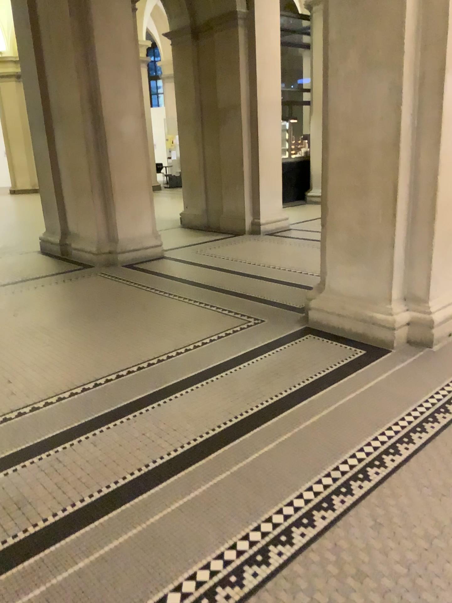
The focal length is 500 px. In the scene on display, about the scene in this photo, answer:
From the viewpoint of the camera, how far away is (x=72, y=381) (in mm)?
3141

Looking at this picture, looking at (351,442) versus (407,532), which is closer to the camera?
(407,532)

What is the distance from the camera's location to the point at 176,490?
2.10 metres

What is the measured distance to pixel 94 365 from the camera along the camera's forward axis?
337 centimetres

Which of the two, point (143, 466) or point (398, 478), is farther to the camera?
point (143, 466)

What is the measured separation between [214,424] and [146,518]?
0.71 meters

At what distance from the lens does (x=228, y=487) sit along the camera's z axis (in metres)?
2.09

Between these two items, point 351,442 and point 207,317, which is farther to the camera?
point 207,317

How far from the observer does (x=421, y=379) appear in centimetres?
294

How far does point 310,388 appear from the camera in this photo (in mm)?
2896

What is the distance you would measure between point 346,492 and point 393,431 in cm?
54

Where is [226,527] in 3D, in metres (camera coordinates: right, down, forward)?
(0.00, 0.87, 1.87)

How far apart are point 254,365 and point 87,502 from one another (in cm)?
148

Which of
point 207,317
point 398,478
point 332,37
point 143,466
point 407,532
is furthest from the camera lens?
point 207,317

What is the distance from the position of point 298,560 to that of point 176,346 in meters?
2.07

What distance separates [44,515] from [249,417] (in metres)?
1.08

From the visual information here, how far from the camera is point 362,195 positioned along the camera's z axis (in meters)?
3.41

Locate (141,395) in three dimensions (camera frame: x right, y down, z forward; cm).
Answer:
(-49, 59, 291)

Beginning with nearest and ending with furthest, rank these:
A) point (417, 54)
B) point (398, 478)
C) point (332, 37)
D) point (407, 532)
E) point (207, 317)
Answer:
point (407, 532), point (398, 478), point (417, 54), point (332, 37), point (207, 317)

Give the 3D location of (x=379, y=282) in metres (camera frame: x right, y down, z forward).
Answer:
(1.07, -0.08, 3.47)

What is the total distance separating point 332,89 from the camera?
11.0ft

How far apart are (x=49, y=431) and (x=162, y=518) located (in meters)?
0.95

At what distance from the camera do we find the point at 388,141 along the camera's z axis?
125 inches
